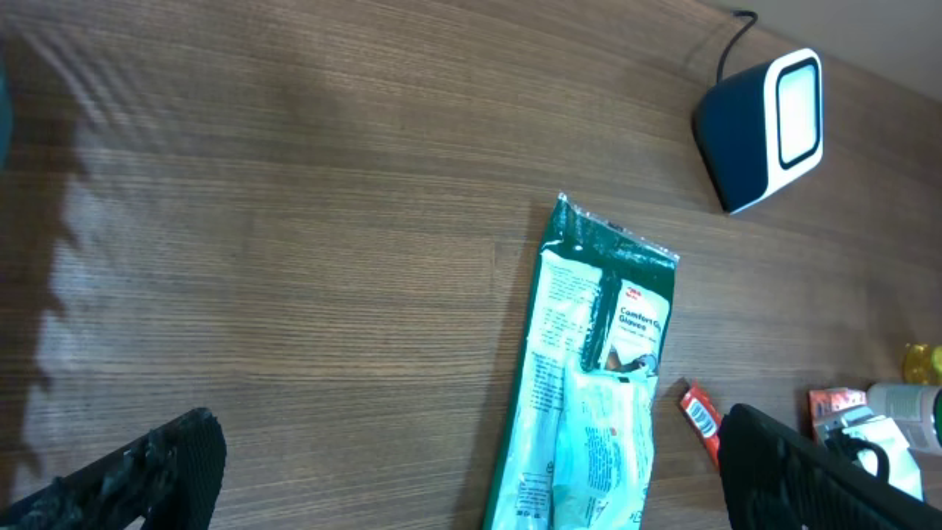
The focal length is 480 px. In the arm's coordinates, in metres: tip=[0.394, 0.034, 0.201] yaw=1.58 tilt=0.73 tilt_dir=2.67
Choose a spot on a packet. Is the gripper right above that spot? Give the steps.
Packet: at (577, 448)
Spot straight below the gripper: (334, 378)
Gap right in the picture ≈ 0.155 m
Gap up in the picture ≈ -0.044 m
Picture right, in the arm's axes = (cos(yaw), sin(yaw)) = (cos(1.58), sin(1.58)) = (-0.009, 1.000)
Picture up, in the arm's axes = (-sin(yaw), cos(yaw)) = (-1.000, -0.009)
Move = gap right * picture right + gap up * picture up = 0.155 * (-0.009, 1.000) + (-0.044) * (-1.000, -0.009) = (0.043, 0.155) m
Goal = tip + move = (0.394, 0.034) + (0.043, 0.155) = (0.437, 0.189) m
Distance to move = sqrt(0.043^2 + 0.155^2) = 0.161 m
Lined up (within 0.02 m)? 0.161 >= 0.02, so no
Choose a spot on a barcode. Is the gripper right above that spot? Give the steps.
Barcode: at (698, 412)
Spot straight below the gripper: (334, 378)
Gap right in the picture ≈ 0.301 m
Gap up in the picture ≈ -0.031 m
Picture right, in the arm's axes = (cos(yaw), sin(yaw)) = (cos(1.58), sin(1.58)) = (-0.009, 1.000)
Picture up, in the arm's axes = (-sin(yaw), cos(yaw)) = (-1.000, -0.009)
Move = gap right * picture right + gap up * picture up = 0.301 * (-0.009, 1.000) + (-0.031) * (-1.000, -0.009) = (0.028, 0.301) m
Goal = tip + move = (0.394, 0.034) + (0.028, 0.301) = (0.422, 0.335) m
Distance to move = sqrt(0.028^2 + 0.301^2) = 0.302 m
Lined up (within 0.02 m)? 0.302 >= 0.02, so no
